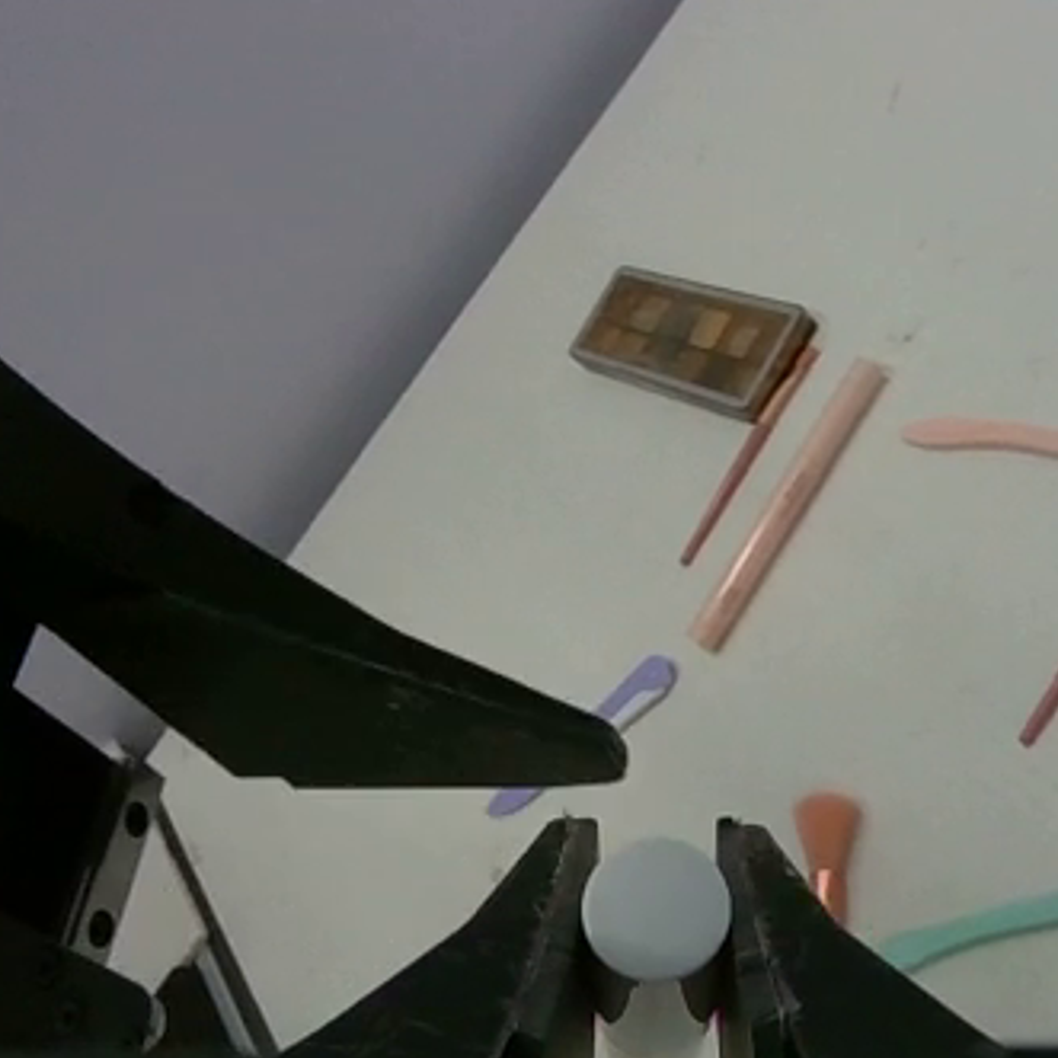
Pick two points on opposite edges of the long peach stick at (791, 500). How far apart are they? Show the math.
Actual size ≈ 13.1 cm
Edges: (703, 648), (874, 363)
Size in the image = sqrt((874 - 703)^2 + (648 - 363)^2) = 332 px
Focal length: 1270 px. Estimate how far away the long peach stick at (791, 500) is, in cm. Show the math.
Distance = focal length * actual size / size in the image = 1270 * 13.1 / 332 = 50.1 cm
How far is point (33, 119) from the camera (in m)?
0.574
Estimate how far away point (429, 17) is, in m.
0.645
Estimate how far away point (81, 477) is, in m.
0.173
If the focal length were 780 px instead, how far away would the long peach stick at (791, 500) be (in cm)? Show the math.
Distance = focal length * actual size / size in the image = 780 * 13.1 / 332 = 30.8 cm
